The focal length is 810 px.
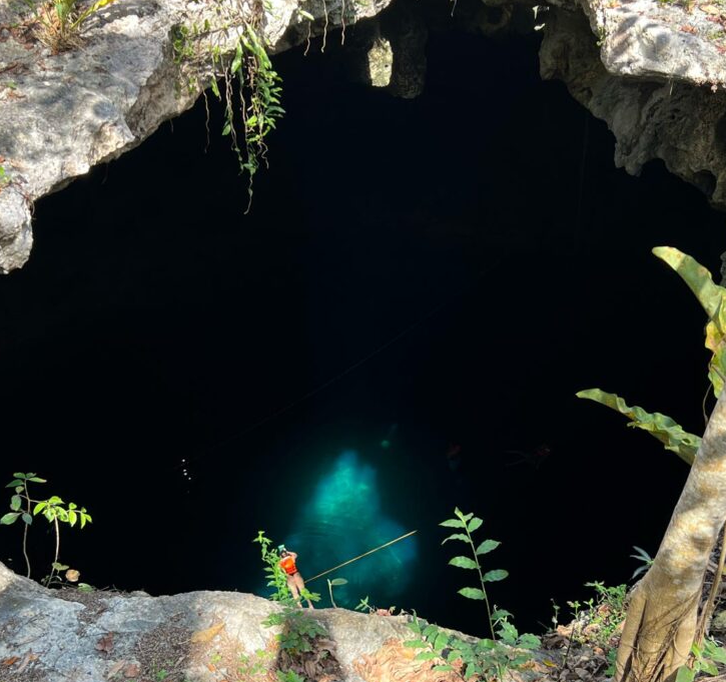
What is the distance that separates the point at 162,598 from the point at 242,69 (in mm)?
3694

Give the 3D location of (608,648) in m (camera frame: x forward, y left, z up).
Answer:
(3.65, -1.10, -1.38)

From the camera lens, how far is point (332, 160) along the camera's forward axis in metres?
11.2

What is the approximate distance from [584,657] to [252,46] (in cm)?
405

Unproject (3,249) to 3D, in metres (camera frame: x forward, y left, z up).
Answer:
(4.20, 1.86, 0.47)

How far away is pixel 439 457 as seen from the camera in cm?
1019

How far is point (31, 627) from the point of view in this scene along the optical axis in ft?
10.9

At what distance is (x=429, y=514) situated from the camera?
384 inches

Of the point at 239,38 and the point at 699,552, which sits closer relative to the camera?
the point at 699,552

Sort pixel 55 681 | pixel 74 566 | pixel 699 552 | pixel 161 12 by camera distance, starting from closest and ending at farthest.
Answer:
pixel 699 552
pixel 55 681
pixel 161 12
pixel 74 566

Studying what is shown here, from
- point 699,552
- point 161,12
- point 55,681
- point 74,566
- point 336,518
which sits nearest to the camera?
point 699,552

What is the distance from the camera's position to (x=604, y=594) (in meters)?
4.17

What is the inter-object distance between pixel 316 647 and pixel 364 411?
285 inches

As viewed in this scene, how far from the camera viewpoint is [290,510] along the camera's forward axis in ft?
31.8

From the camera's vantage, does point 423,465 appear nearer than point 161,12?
No

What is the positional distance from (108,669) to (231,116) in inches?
139

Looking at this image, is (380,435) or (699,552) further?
(380,435)

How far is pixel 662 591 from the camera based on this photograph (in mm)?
2662

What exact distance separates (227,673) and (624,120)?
5.38 m

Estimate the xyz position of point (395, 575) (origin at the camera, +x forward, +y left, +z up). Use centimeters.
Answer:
(917, -36, -264)

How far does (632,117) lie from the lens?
6.61 metres

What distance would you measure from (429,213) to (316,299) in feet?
6.87

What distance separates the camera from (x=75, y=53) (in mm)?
4803
